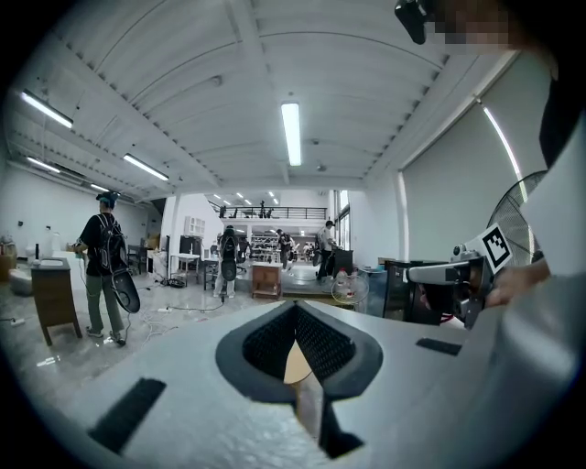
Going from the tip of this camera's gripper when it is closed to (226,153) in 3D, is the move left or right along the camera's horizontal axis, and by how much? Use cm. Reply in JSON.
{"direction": "left", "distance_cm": 133.1}

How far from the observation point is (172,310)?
1693 mm

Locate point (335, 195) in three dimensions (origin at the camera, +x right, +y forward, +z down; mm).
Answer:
(2130, 6564, -1839)

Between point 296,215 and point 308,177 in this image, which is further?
point 296,215

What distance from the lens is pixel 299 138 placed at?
1.636m

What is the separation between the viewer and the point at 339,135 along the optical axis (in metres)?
1.891

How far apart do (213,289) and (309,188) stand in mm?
3587

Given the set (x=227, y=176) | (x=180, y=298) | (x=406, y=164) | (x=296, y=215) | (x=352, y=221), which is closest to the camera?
(x=406, y=164)

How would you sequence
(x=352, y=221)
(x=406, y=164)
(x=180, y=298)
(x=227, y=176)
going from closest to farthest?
(x=406, y=164) → (x=180, y=298) → (x=227, y=176) → (x=352, y=221)

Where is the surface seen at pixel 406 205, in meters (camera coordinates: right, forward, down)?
(2.022, 2.011, -0.477)

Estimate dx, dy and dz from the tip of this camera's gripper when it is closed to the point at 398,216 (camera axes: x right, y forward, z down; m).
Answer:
(1.806, 1.906, -0.326)

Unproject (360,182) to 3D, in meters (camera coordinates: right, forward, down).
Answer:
(1.744, 3.243, -1.287)

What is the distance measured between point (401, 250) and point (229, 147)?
355.9 centimetres

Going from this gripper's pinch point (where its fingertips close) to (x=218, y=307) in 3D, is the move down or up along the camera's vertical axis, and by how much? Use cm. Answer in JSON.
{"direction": "down", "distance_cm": 133.0}

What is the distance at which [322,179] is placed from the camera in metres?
3.319

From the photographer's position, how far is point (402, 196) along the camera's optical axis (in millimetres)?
2047

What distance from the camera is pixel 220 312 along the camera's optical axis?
6.563 feet

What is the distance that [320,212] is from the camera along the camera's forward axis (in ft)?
21.502

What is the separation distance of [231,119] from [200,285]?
390.8cm

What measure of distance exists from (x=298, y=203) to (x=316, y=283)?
4.119 meters

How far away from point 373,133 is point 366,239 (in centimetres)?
242.6

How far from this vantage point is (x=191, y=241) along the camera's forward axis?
3.719 m

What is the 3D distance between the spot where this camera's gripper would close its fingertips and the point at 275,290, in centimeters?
311.6

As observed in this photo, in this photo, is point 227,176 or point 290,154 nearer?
point 290,154

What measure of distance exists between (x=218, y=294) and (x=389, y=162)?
4.420 metres

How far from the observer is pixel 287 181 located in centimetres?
322.1

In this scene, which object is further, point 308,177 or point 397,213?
point 308,177
